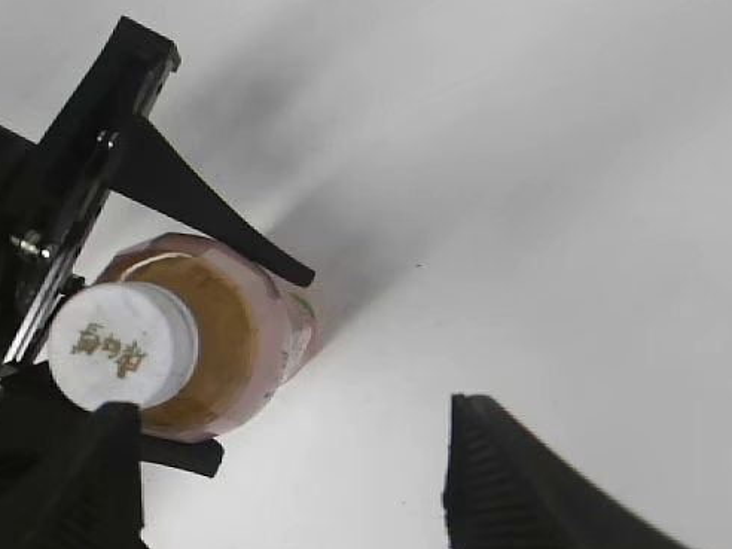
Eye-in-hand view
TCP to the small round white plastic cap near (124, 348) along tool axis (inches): 2
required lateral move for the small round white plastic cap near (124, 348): left
